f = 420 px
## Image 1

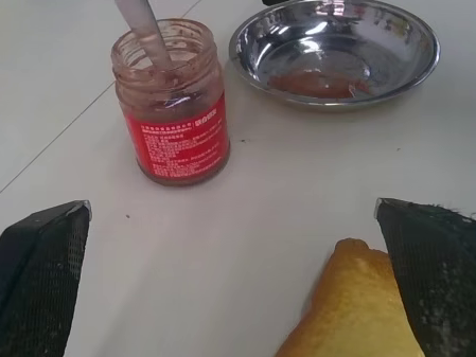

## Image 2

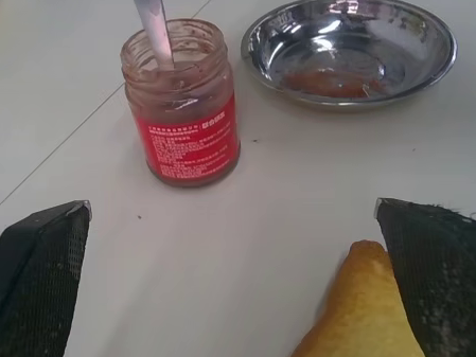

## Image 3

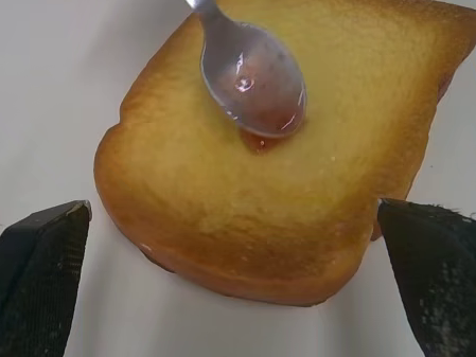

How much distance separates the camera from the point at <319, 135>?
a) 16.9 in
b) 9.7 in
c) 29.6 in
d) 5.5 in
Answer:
d
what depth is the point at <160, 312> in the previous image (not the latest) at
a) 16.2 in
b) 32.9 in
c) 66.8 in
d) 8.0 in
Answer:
d
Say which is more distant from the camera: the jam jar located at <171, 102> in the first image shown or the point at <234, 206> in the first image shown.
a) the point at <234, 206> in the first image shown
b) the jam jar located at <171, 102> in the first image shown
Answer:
a
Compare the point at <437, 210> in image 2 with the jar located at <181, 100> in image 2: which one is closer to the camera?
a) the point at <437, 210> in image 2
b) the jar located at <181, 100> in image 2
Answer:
a
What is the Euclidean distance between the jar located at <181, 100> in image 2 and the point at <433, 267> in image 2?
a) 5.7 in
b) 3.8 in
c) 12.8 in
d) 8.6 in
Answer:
a
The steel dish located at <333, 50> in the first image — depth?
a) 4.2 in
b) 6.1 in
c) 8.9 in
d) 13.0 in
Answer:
d
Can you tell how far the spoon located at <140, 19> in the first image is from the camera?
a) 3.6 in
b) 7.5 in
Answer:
b
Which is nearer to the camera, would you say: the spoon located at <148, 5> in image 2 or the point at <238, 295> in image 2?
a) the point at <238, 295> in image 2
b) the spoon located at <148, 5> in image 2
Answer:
b
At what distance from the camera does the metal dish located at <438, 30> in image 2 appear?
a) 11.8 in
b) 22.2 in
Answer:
a
